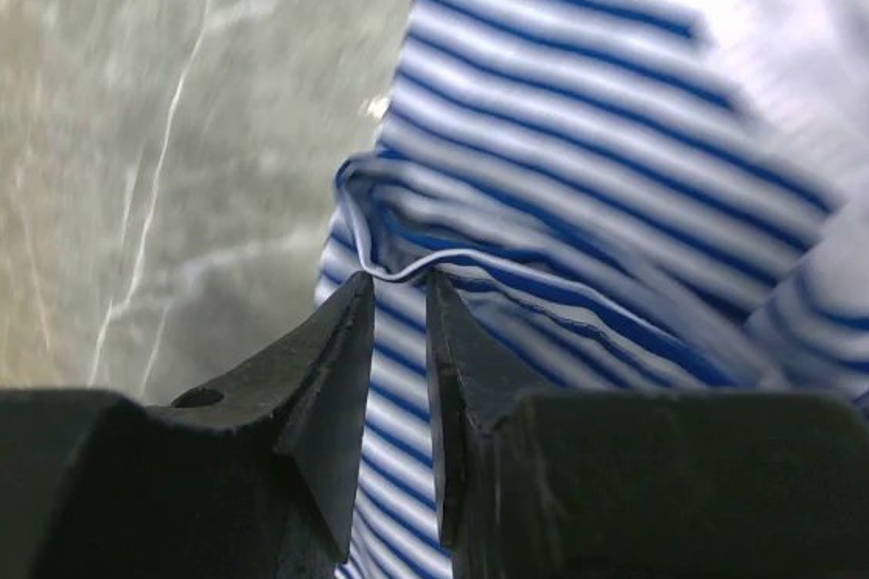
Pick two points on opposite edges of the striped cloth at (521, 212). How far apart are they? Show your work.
Actual size ≈ 10.9 cm
Endpoints: (338, 212), (830, 212)
Apparent size = 830 - 338 = 492 px
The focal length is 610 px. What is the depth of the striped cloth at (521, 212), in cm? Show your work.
Depth = focal length * actual size / apparent size = 610 * 10.9 / 492 = 13.5 cm
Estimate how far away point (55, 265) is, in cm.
27.7
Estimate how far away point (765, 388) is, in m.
0.119
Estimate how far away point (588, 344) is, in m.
0.141
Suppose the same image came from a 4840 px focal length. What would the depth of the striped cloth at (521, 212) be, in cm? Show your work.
Depth = focal length * actual size / apparent size = 4840 * 10.9 / 492 = 107.2 cm
